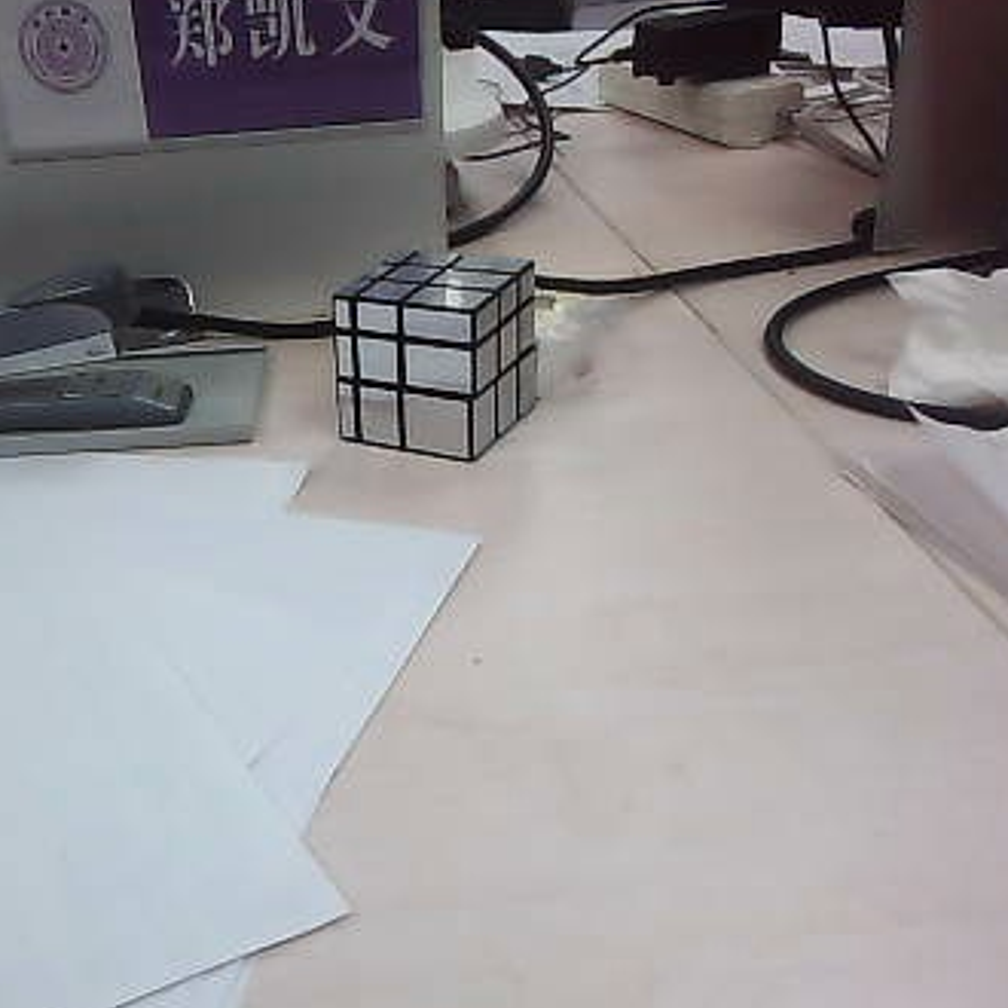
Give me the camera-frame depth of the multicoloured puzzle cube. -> About 48.4 cm.
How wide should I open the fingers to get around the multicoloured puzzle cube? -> I'd put it at 7.5 cm.
